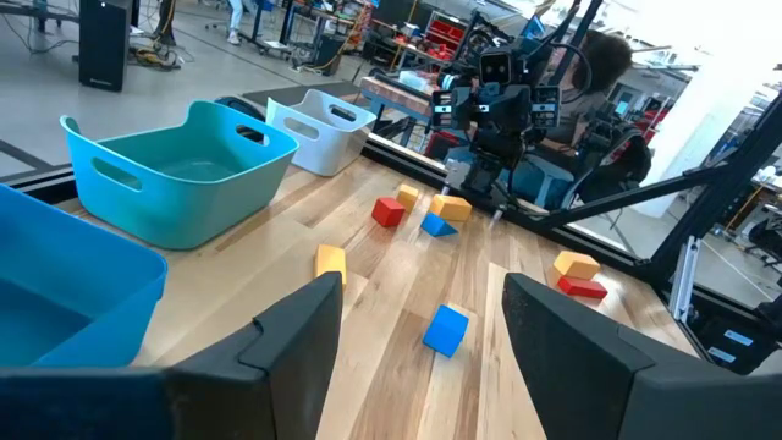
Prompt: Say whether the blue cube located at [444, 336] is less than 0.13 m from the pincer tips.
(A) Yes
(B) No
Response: (B) No

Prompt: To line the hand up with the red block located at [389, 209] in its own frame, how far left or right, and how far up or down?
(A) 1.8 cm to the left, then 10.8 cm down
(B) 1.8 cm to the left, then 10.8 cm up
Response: (A) 1.8 cm to the left, then 10.8 cm down

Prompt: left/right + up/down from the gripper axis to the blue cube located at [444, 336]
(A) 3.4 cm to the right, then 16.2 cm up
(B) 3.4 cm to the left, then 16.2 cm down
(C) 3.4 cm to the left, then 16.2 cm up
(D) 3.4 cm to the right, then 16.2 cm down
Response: (D) 3.4 cm to the right, then 16.2 cm down

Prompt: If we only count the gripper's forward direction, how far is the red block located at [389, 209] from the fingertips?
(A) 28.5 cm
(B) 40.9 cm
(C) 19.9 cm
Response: (B) 40.9 cm

